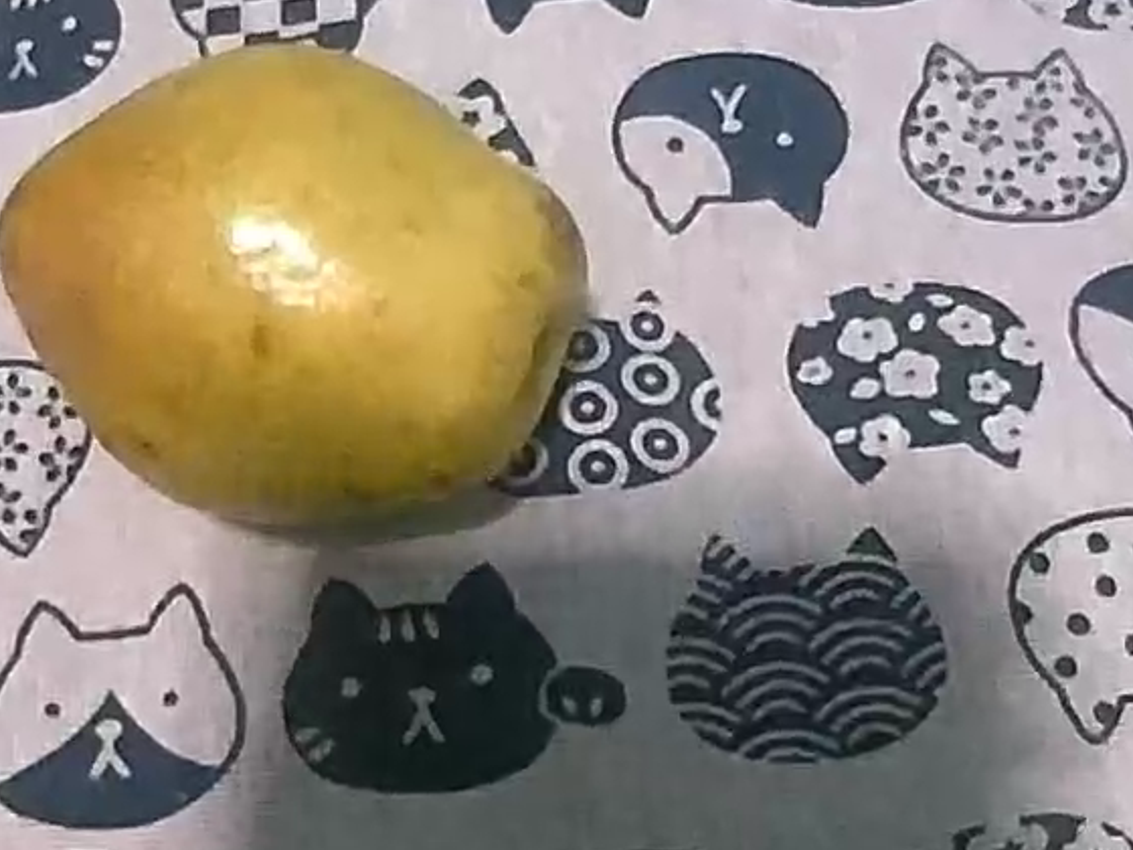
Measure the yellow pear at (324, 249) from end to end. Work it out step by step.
True size ~ 6.2 cm
Edge pixels: (141, 479), (442, 103)
Size in the image = sqrt((442 - 141)**2 + (479 - 103)**2) = 482 px
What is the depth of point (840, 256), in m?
0.197
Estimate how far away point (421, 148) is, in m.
0.147
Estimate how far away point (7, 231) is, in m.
0.155
